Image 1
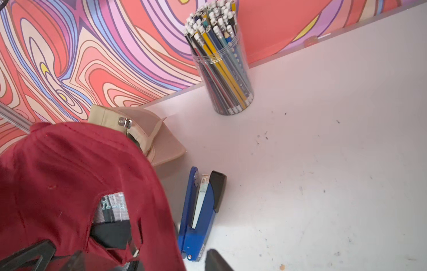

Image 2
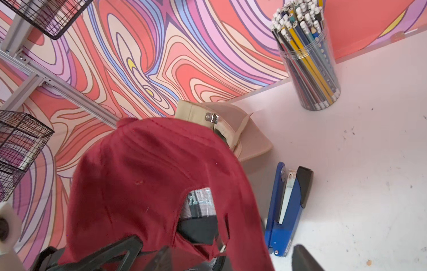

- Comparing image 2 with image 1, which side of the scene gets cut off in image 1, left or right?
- Left
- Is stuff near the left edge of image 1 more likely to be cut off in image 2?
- No
